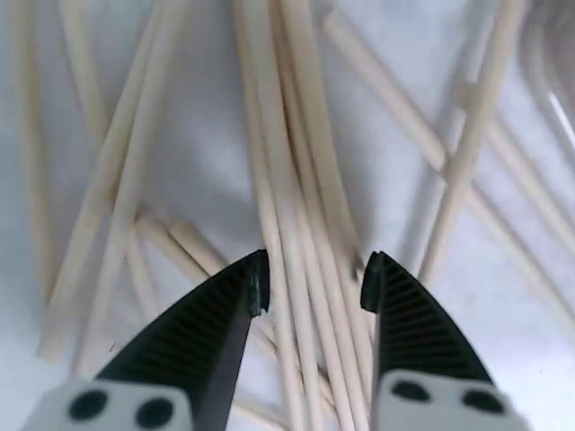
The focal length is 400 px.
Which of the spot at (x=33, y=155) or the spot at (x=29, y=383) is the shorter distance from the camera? the spot at (x=33, y=155)
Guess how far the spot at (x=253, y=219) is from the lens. around 128 millimetres
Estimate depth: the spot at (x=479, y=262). around 133 millimetres
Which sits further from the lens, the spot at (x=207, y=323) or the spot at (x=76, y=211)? the spot at (x=76, y=211)
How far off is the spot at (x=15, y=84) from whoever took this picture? around 109 millimetres
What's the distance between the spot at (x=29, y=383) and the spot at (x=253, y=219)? around 129 millimetres
